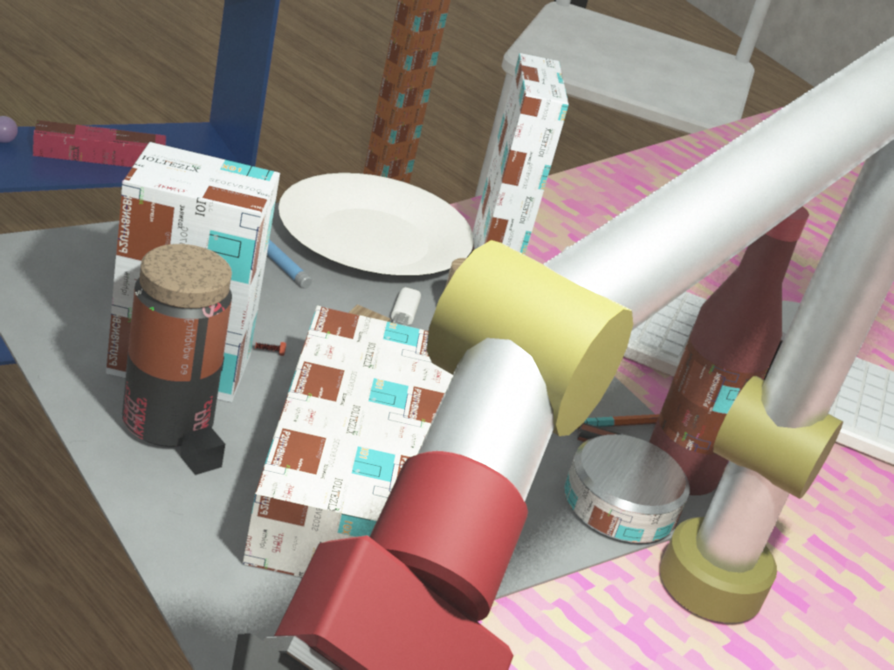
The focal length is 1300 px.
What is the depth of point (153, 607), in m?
1.698
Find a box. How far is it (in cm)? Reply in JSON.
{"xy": [522, 153], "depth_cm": 107.1}
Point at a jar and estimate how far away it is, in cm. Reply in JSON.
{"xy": [176, 343], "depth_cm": 83.4}
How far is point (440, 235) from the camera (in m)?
1.199
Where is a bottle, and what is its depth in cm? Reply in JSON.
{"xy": [726, 354], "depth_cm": 90.3}
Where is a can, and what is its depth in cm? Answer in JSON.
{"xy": [626, 488], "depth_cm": 90.2}
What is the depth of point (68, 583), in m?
1.701
